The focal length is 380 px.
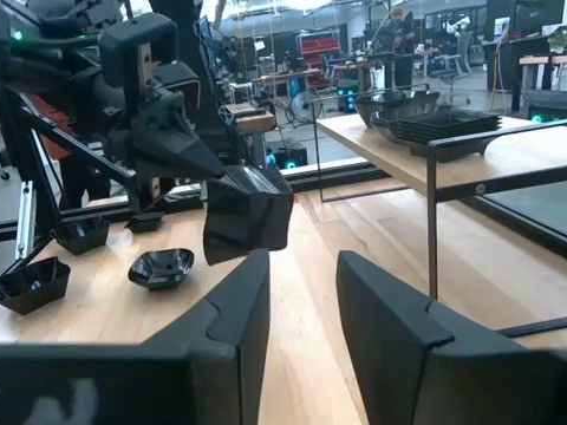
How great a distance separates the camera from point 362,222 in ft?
2.007

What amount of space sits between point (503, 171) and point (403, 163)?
8.2 cm

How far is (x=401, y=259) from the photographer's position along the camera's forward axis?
498 mm

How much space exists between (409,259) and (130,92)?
1.227 ft

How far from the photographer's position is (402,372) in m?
0.067

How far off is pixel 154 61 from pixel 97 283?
0.346 meters

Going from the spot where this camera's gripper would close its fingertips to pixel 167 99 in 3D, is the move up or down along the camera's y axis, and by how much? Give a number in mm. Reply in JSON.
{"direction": "up", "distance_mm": 112}

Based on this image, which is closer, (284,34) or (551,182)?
(551,182)

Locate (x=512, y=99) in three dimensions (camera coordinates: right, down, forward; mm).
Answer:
(1789, -885, 3072)

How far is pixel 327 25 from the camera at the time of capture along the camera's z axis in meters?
3.266

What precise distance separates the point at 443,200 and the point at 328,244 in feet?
0.894

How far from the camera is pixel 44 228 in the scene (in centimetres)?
71.5

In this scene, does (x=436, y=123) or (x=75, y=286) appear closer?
(x=436, y=123)

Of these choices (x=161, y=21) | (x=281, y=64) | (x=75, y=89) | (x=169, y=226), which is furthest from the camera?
(x=281, y=64)

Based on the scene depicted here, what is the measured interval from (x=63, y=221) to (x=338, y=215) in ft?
1.756

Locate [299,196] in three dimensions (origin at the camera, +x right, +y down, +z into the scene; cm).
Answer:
(3.0, -3.1, 75.9)

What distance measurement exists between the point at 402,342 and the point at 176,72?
37.0 cm

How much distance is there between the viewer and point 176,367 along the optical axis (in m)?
0.034

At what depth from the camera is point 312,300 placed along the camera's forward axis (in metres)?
0.431

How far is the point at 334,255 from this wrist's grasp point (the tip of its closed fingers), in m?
0.420

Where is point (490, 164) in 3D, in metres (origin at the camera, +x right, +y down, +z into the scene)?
(0.170, -0.039, 0.322)

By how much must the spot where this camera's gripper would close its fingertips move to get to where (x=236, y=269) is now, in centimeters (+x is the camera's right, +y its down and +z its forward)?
(-1.7, -0.5, -1.8)

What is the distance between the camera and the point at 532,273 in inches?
17.24

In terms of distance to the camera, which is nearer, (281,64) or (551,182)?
(551,182)

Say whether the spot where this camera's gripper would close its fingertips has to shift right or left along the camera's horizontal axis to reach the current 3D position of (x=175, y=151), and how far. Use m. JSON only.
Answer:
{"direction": "left", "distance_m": 0.095}

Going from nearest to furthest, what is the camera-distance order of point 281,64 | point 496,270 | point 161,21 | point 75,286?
point 161,21 < point 496,270 < point 75,286 < point 281,64

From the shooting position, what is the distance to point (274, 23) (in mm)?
3229
